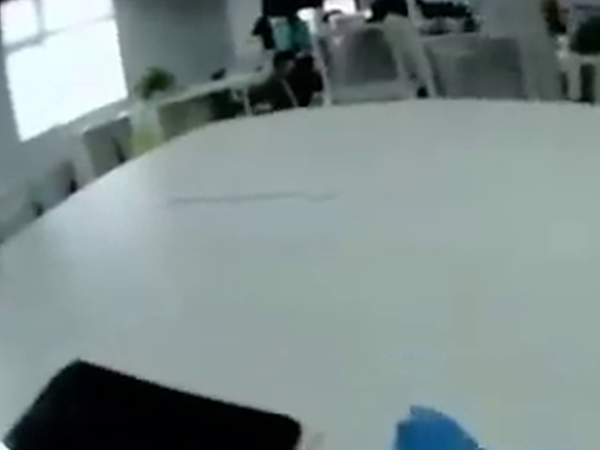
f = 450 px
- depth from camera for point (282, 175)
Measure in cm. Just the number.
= 62.9
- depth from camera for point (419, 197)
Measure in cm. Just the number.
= 45.4
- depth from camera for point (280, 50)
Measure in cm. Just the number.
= 400.9
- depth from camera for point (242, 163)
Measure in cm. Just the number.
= 75.6
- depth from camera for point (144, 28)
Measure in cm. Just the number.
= 537.1
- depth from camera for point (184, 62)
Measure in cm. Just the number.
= 584.9
